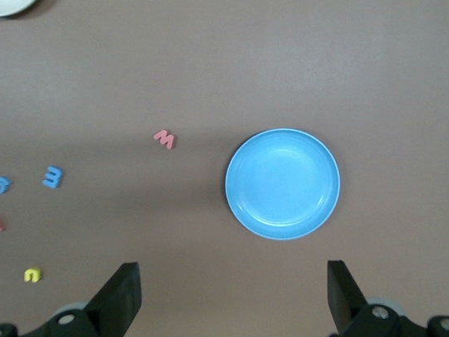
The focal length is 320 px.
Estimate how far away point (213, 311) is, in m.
0.612
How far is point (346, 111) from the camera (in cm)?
55.1
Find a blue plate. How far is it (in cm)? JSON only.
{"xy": [283, 181], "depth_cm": 56.5}
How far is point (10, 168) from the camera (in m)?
0.568
